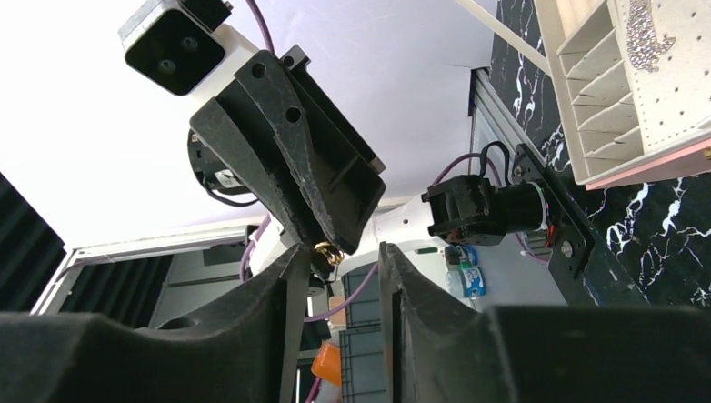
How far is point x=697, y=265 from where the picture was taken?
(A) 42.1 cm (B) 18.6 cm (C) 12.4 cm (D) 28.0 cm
D
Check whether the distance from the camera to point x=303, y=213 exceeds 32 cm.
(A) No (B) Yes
A
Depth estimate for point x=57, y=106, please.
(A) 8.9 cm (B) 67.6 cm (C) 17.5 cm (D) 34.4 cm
B
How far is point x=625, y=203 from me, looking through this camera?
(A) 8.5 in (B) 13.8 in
B
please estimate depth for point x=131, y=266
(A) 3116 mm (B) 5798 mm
A
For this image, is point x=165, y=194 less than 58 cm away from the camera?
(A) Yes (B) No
B
